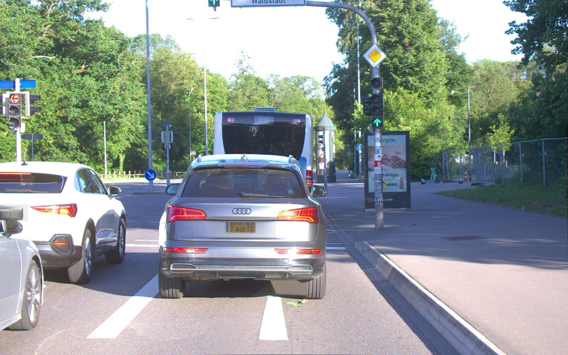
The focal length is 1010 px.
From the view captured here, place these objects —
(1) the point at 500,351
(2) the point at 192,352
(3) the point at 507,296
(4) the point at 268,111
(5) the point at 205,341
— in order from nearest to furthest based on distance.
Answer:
1. (1) the point at 500,351
2. (2) the point at 192,352
3. (5) the point at 205,341
4. (3) the point at 507,296
5. (4) the point at 268,111

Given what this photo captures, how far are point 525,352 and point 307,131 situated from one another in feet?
56.2

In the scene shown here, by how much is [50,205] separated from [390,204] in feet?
63.9

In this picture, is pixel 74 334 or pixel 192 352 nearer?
pixel 192 352

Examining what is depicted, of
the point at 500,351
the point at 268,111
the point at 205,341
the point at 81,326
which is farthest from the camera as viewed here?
the point at 268,111

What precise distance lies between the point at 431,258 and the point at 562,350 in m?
7.20

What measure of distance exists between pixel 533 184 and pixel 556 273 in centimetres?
2921

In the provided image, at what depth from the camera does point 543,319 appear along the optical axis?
8.89 meters

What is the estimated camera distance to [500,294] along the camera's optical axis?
10505 millimetres

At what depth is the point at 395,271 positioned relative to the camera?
14029 mm

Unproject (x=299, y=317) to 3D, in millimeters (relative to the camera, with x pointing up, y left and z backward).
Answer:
(-1443, -172, -10228)

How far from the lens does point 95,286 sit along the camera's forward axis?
12.7 m

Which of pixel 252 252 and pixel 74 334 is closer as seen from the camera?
pixel 74 334

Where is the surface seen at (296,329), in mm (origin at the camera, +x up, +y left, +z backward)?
(-1454, -137, -9522)

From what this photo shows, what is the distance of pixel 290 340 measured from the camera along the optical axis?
29.2 ft

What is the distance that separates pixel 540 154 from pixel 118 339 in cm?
3531

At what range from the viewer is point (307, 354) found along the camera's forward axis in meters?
8.23

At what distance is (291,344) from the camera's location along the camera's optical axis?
8.73 meters

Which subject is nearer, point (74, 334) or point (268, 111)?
point (74, 334)

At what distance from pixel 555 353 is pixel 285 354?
2.16 metres

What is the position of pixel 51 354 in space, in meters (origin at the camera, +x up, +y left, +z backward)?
(-1.44, 1.85, -8.13)

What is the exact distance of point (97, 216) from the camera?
12968 mm

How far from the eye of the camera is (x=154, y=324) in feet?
31.7
